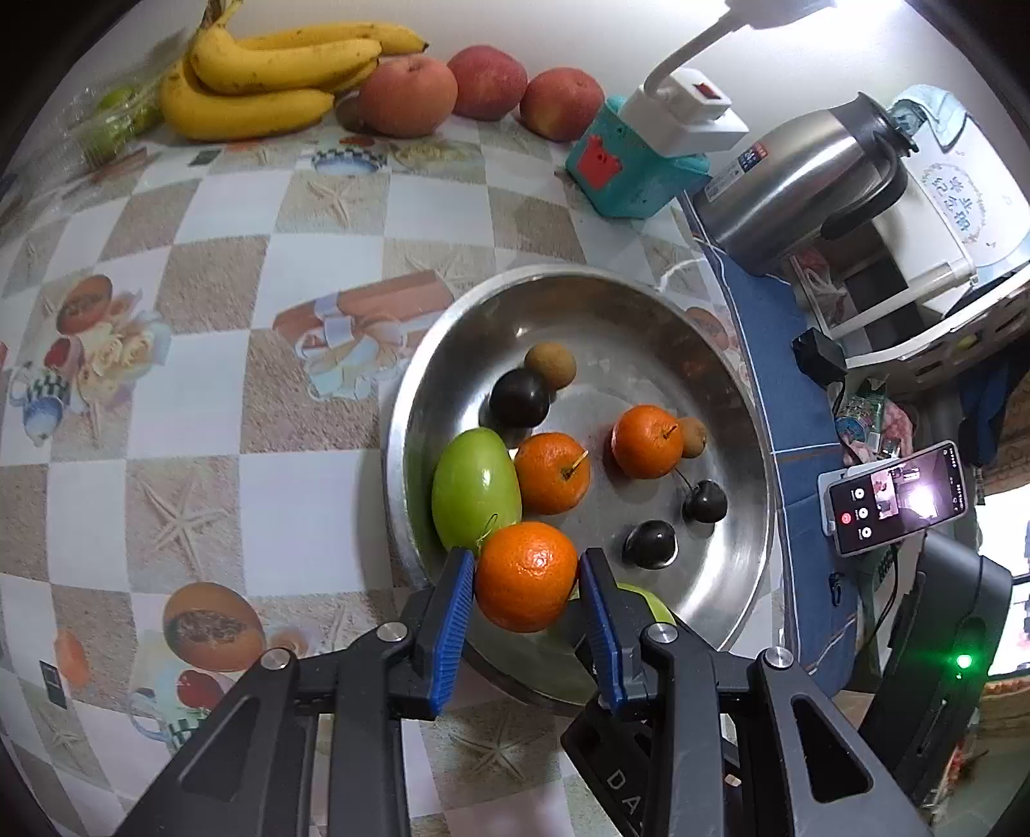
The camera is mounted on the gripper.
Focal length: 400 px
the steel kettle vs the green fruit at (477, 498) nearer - The green fruit.
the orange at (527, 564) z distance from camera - 4.4 inches.
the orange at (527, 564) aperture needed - 1.2 inches.
